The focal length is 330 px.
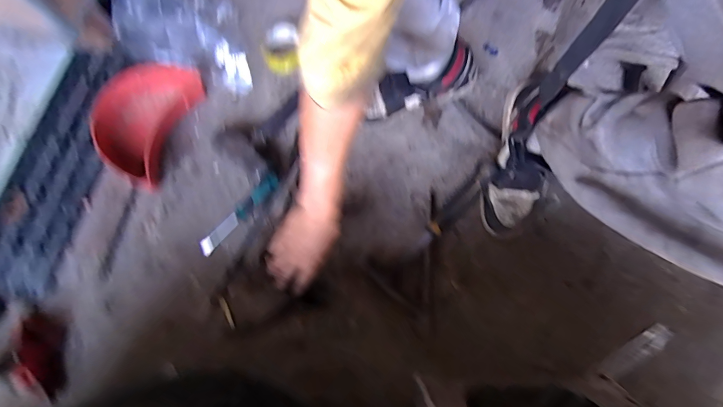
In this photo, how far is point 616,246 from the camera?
57.6 cm

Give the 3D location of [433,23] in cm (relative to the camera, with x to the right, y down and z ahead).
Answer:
(10.1, -25.4, 47.2)

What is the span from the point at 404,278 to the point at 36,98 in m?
0.83

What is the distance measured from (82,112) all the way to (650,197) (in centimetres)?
97.3

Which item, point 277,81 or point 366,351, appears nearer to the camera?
point 366,351

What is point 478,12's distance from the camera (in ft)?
2.38

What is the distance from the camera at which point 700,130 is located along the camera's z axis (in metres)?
0.26

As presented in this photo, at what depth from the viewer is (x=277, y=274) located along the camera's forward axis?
0.52m

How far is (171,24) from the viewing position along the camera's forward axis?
0.68 meters

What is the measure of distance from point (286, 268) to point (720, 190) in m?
0.48

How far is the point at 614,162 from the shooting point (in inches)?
15.05

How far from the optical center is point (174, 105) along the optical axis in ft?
2.25

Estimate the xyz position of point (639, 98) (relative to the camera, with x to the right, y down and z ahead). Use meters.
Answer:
(0.315, -0.119, 0.378)

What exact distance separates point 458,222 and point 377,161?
193 mm

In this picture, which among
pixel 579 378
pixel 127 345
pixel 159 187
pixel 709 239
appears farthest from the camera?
pixel 159 187

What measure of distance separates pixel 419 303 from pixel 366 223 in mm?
168

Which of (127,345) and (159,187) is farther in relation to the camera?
(159,187)

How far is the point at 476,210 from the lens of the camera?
0.59m

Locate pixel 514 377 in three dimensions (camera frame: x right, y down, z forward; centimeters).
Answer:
(23.9, 27.2, 52.1)

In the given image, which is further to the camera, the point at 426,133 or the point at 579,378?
the point at 426,133

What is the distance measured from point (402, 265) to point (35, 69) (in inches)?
33.44

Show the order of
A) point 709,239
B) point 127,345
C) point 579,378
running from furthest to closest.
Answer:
point 127,345
point 579,378
point 709,239

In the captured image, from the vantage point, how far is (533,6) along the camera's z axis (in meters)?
0.74
